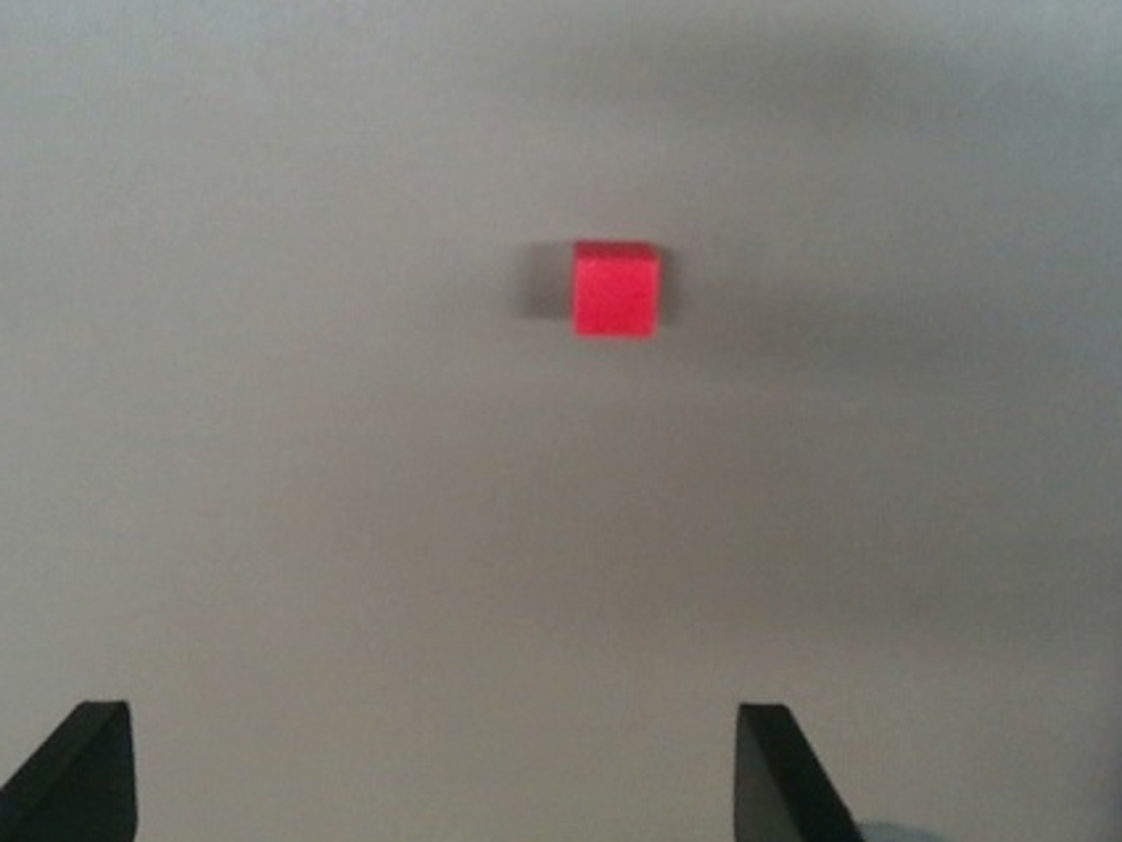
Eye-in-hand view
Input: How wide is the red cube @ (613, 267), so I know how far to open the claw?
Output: Somewhere near 1.4 inches.
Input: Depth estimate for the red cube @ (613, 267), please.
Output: The depth is 17.2 inches.
